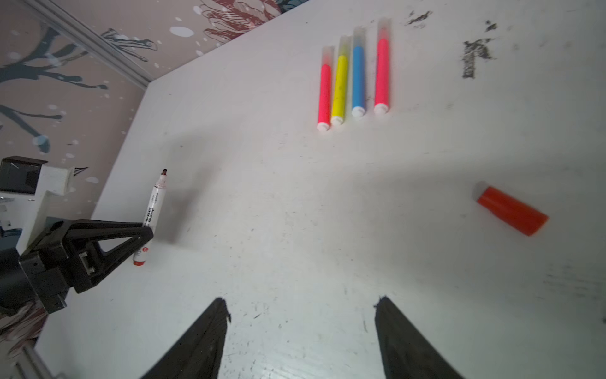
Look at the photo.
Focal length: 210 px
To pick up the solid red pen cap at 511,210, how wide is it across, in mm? roughly 18mm
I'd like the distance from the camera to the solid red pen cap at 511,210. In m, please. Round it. It's roughly 0.16m from the lens.
